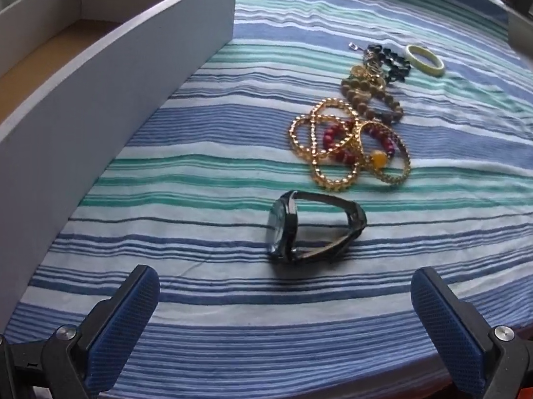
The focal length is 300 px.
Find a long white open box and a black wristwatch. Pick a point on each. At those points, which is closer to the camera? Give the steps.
Long white open box: pixel (43, 124), depth ≈ 14.1 cm
Black wristwatch: pixel (315, 233), depth ≈ 22.6 cm
Depths: 14.1 < 22.6
Closer to the camera: long white open box
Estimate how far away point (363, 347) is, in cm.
17.8
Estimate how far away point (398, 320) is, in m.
0.192
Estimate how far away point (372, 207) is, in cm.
25.0
